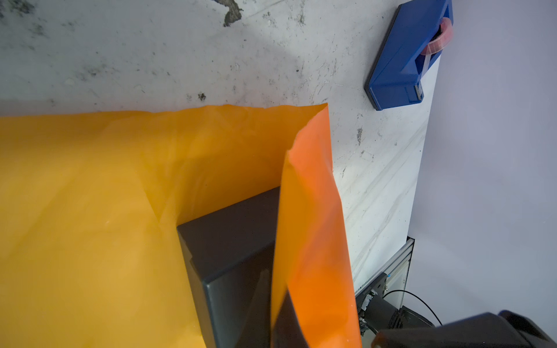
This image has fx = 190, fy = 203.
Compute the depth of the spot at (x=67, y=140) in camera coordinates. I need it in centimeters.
11.6
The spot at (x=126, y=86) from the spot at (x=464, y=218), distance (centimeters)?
76.5
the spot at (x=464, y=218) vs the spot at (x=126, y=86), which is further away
spot at (x=464, y=218)
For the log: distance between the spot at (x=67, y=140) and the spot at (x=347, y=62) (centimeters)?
29.7
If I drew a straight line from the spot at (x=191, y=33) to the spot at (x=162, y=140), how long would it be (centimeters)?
7.9
